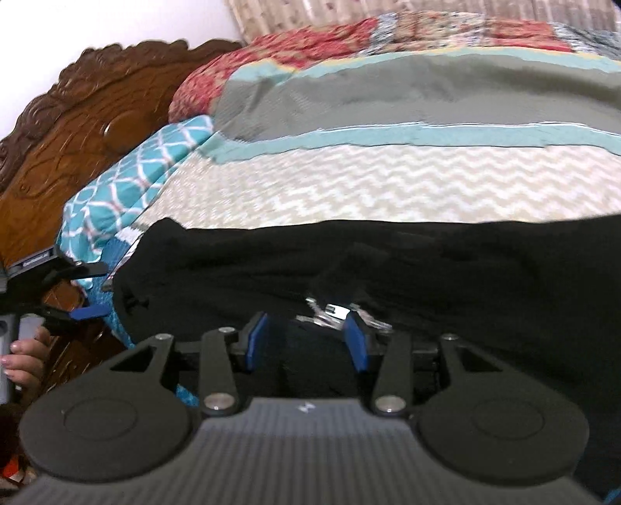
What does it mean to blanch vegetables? Boil them briefly, then cool in ice water
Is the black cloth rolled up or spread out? Spread out
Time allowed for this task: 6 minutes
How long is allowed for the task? The task is allowed 6 minutes.
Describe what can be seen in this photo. A black cloth lies on a bed with a carved wooden headboard, a teal and white pillow and several patterned fabrics. Some small shiny silver items rest on the cloth. A dark gripper is in the foreground, and a hand holds another device at the left edge.
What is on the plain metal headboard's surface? It's wooden, not metal, with carved decoration
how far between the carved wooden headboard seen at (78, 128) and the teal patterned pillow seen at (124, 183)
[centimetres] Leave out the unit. 37.0
